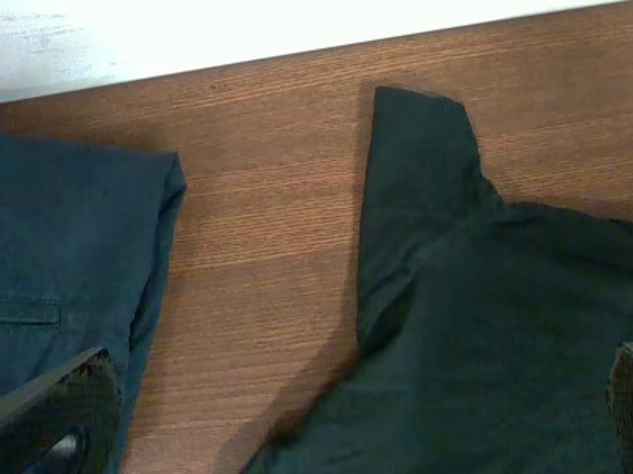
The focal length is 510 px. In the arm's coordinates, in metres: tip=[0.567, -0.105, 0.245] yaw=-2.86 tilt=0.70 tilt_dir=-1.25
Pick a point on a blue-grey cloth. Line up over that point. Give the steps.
Blue-grey cloth: pixel (19, 226)
Where the gripper would land: (378, 333)
Offset right in the image ≈ -0.226 m
Offset up in the image ≈ 0.063 m
Image right, in the arm's axes = (cos(yaw), sin(yaw)) = (cos(-2.86), sin(-2.86)) = (-0.961, -0.278)
Image up, in the arm's axes = (-sin(yaw), cos(yaw)) = (0.278, -0.961)
Move = offset right × image right + offset up × image up = -0.226 × (-0.961, -0.278) + 0.063 × (0.278, -0.961) = (0.235, 0.002) m
Goal = tip + move = (0.567, -0.105) + (0.235, 0.002) = (0.802, -0.103) m
Distance to move = √(0.235² + 0.002²) = 0.235 m
Lined up before moving (within 0.02 m)? 0.235 ≥ 0.02, so no
